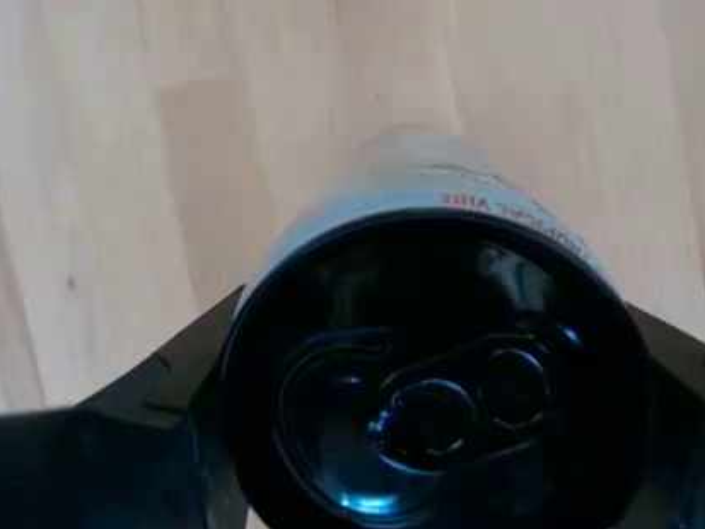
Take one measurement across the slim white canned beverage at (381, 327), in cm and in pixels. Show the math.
Real size ≈ 5.1 cm
Edge pixels: (234, 327), (634, 327)
Size in pixels = 634 - 234 = 400 px
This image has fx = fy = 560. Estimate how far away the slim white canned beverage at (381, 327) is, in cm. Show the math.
Distance = focal length × real size / size in pixels = 560 × 5.1 / 400 = 7.1 cm
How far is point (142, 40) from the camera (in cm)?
27.0
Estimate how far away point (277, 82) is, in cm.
26.3
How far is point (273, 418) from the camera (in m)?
0.07
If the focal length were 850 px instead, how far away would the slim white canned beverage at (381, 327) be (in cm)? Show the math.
Distance = focal length × real size / size in pixels = 850 × 5.1 / 400 = 10.8 cm
